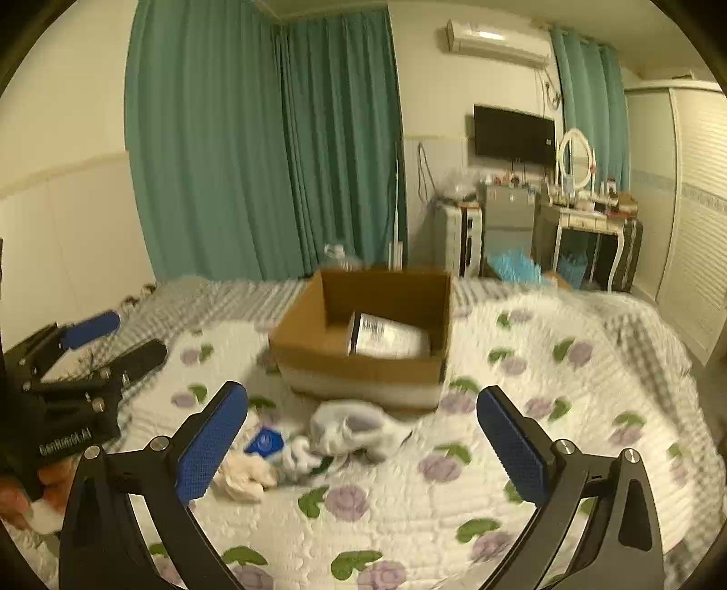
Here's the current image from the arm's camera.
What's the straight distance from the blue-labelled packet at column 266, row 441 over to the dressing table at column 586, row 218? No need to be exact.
229cm
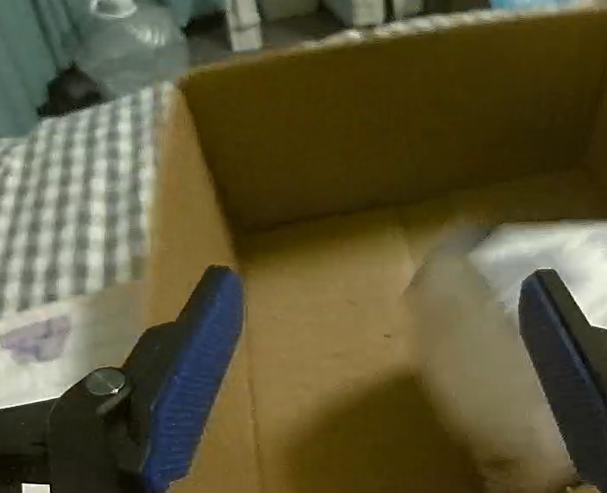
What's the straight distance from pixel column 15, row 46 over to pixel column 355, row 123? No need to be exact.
175cm
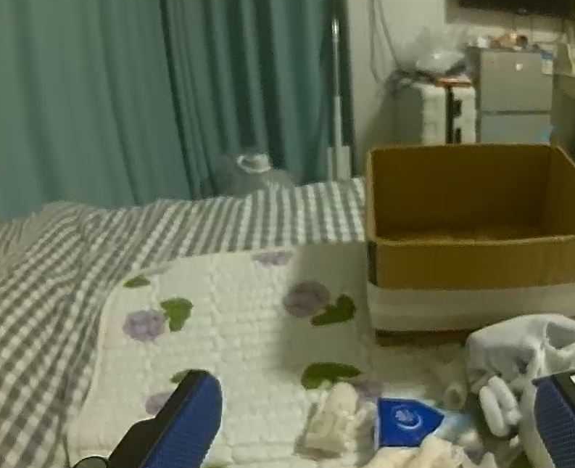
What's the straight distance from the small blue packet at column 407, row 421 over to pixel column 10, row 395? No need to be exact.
32cm
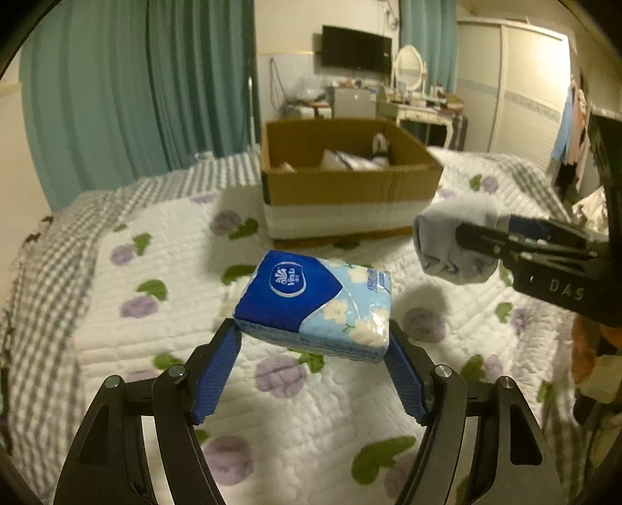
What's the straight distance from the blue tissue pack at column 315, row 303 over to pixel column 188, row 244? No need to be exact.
25cm
